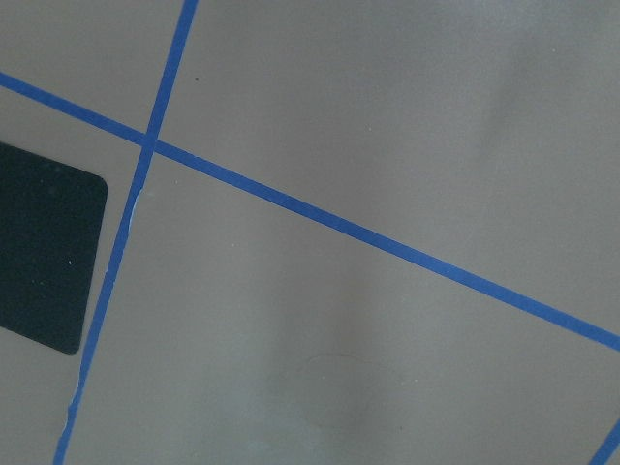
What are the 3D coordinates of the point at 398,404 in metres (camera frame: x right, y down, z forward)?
(0.069, 0.136, 0.350)

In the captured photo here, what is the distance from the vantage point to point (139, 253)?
0.36m

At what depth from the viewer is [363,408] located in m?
0.36

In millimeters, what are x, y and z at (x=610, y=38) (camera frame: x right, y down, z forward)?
(185, -119, 273)

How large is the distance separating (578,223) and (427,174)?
10.5cm

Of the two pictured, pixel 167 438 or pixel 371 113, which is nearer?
pixel 371 113

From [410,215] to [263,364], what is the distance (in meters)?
0.17

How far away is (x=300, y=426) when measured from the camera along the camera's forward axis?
1.216 ft

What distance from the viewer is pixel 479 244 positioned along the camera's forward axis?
1.028 feet

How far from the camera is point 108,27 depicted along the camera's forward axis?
1.073 ft

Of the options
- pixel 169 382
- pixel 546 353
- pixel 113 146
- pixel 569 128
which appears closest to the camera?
pixel 569 128

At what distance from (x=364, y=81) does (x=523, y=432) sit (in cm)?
28.5

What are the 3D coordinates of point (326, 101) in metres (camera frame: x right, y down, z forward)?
(0.012, -0.090, 0.311)

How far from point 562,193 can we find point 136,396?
0.38 metres

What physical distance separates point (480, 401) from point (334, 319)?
0.414 ft

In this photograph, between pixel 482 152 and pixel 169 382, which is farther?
pixel 169 382

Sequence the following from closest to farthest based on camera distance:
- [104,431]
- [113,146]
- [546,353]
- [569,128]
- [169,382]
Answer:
1. [569,128]
2. [546,353]
3. [113,146]
4. [169,382]
5. [104,431]

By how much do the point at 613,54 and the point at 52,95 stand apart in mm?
395

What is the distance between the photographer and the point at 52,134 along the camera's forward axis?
354 millimetres

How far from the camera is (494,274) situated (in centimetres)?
31.6

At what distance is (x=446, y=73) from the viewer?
0.29 m

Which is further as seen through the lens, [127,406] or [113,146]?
[127,406]

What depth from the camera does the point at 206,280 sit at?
35.7cm
